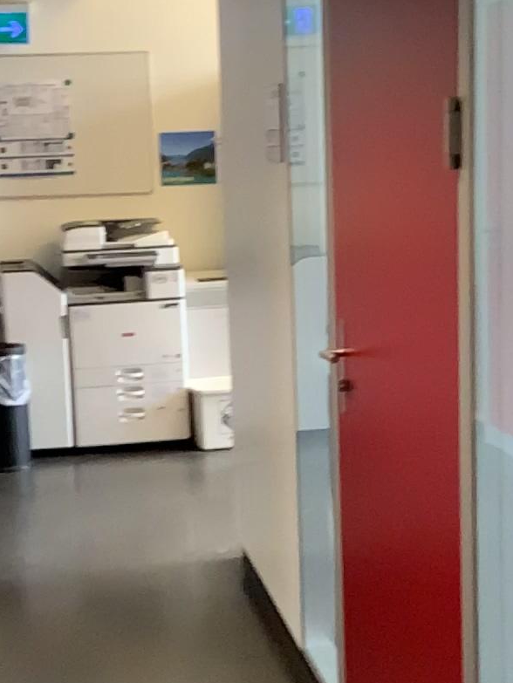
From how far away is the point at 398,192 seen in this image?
104 inches

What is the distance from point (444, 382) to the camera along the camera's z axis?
2.50 meters

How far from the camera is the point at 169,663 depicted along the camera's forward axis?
4.16 metres

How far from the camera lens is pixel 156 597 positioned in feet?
15.5

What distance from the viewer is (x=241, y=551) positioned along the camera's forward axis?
4.94 metres

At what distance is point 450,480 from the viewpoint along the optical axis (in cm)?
251

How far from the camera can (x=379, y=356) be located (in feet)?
9.17
